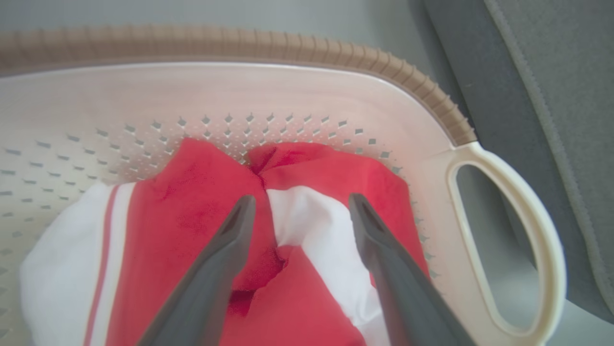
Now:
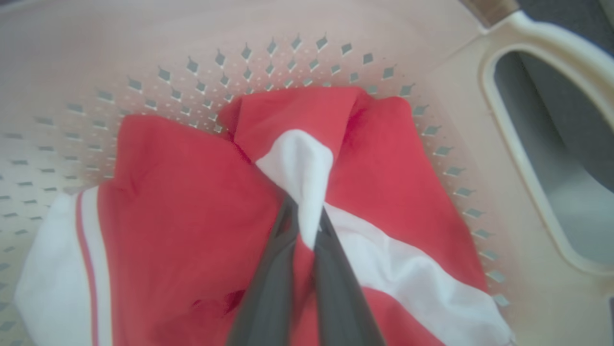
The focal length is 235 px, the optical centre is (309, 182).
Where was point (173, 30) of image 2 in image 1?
[255, 93]
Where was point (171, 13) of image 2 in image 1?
[260, 84]
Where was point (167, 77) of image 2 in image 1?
[229, 120]
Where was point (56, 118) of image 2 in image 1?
[135, 127]
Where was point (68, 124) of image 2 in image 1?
[141, 133]
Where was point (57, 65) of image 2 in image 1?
[164, 94]
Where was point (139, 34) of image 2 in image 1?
[231, 90]
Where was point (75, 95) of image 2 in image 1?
[160, 115]
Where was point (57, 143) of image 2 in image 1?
[122, 145]
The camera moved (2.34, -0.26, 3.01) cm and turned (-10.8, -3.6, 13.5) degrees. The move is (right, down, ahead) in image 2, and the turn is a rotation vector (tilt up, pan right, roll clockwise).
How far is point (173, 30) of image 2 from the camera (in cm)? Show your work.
In image 1: (255, 93)
Lens distortion: small
Without the rotation = (255, 93) rotated by (10.8, 3.6, -13.5) degrees = (240, 55)
Disparity in x = 240 − 173 = 67 px
Pixels from centre = 240 − 309 = -69 px
Depth = (focal length × move right − pixels from centre × move ahead) / disparity = (235 × 2.34 − (-69) × 3.01) / 67 = (549.9 − (-207.69)) / 67 = 757.59 / 67 = 11.3 cm
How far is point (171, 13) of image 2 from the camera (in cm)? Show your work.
In image 1: (260, 84)
Lens distortion: too large to triangulate
Depth ≈ 9.8 cm
